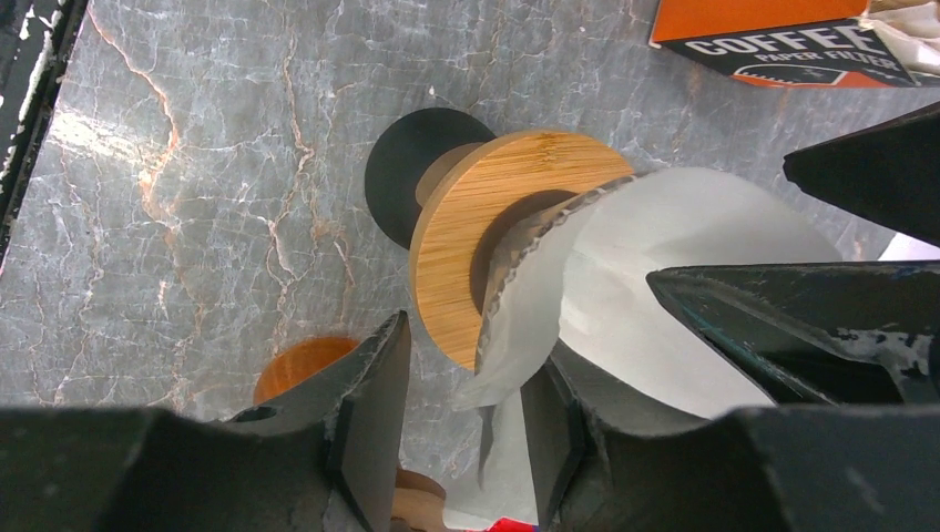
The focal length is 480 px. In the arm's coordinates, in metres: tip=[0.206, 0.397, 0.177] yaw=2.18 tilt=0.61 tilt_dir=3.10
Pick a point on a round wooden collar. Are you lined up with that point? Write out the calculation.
Round wooden collar: pixel (533, 161)
Going straight down, the gripper lands at: (438, 291)
Gap right in the picture: about 0.036 m
Gap up in the picture: about 0.042 m
Picture right, in the arm's axes = (cos(yaw), sin(yaw)) = (cos(2.18), sin(2.18)) = (-0.572, 0.820)
Picture up, in the arm's axes = (-sin(yaw), cos(yaw)) = (-0.820, -0.572)
Move = gap right * picture right + gap up * picture up = 0.036 * (-0.572, 0.820) + 0.042 * (-0.820, -0.572) = (-0.055, 0.005) m
Target = tip + move = (0.206, 0.397) + (-0.055, 0.005) = (0.151, 0.402) m
Length of the move = sqrt((-0.055)^2 + 0.005^2) = 0.055 m
Lined up (within 0.02 m)? 0.055 >= 0.02, so no
